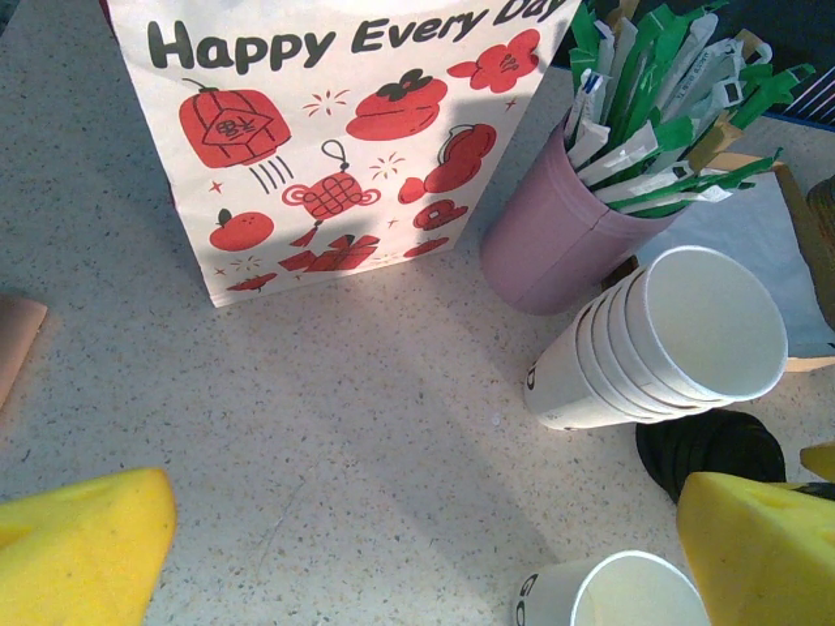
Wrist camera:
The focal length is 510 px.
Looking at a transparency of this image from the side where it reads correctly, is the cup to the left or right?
right
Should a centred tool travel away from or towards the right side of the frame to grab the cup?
towards
